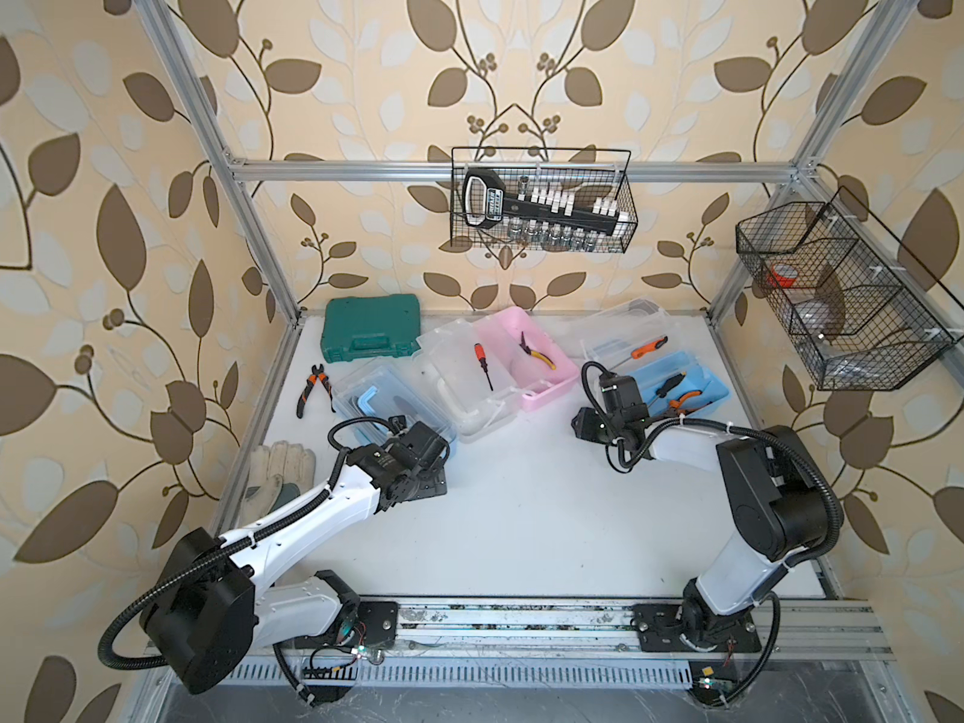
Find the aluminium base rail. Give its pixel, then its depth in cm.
(501, 644), 74.5 cm
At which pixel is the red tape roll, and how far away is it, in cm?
(783, 275), 81.9 cm
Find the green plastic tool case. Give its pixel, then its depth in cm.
(357, 327), 115.8 cm
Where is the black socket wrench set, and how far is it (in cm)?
(537, 220), 88.2 cm
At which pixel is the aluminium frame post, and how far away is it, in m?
(197, 99), 0.824 m
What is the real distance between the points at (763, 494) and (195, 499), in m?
0.94
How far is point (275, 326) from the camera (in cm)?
119.4
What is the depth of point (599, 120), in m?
0.87
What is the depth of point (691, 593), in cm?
67.9
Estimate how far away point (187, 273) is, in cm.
84.1
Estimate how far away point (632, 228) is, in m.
0.85
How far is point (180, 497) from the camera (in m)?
0.82
